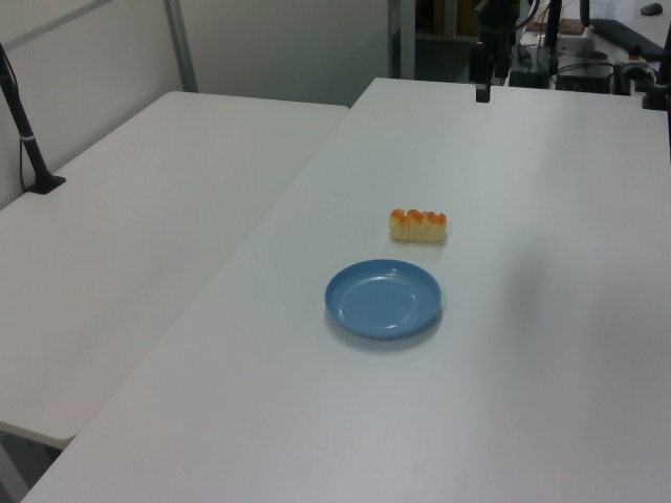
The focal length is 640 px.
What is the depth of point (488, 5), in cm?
93.7
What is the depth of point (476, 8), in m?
0.95
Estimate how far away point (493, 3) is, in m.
0.93
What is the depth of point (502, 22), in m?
0.95
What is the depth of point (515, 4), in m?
0.94
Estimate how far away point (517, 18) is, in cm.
95.8
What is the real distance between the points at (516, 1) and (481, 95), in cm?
14.5
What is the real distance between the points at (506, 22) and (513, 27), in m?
0.10
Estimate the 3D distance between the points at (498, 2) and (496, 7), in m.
0.008
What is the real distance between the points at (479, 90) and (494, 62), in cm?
4.7
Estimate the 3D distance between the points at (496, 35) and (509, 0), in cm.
5.7
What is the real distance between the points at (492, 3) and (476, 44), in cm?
6.0
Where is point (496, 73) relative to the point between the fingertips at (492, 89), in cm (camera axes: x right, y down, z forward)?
1.4, -3.4, 2.7
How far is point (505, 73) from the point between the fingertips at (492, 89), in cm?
4.6
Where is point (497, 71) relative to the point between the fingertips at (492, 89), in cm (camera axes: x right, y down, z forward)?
1.5, -3.6, 2.4
